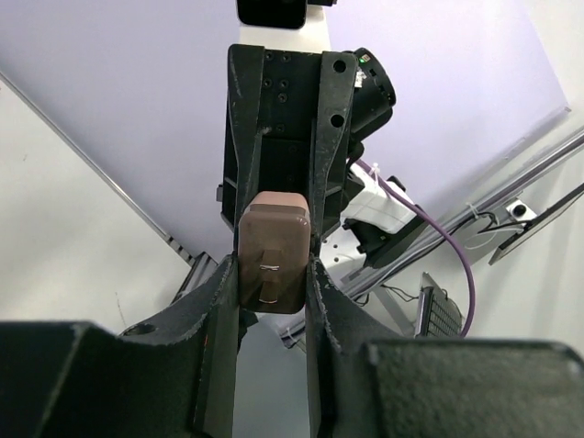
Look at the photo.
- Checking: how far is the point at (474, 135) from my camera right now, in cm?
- Close to 78.6 centimetres.
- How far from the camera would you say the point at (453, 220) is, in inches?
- That's 31.0 inches.
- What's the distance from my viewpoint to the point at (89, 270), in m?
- The depth is 0.530 metres.
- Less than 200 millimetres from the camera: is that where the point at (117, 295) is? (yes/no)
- No.
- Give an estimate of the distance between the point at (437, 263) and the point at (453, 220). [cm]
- Somewhere around 17.0 centimetres.
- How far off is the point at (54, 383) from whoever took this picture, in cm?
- The point at (54, 383) sits about 3.5 centimetres away.
